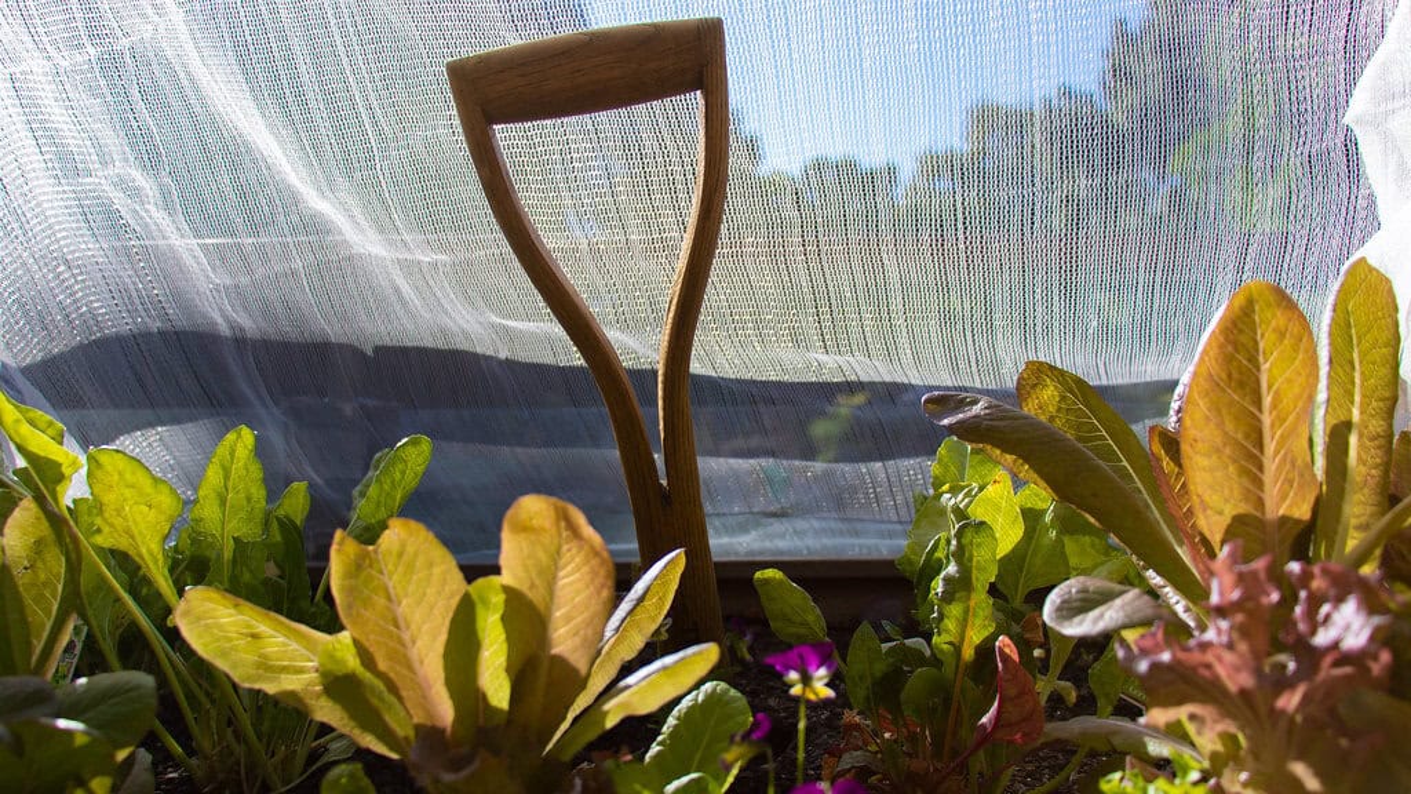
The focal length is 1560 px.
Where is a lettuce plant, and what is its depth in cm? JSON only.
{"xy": [463, 648], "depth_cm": 53.6}
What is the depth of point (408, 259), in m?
0.853
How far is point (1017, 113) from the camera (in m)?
0.739
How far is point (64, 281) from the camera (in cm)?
87.4
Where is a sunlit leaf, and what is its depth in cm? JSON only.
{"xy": [1356, 407], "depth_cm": 55.4}
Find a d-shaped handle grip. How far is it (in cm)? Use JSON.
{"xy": [590, 93], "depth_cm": 60.8}
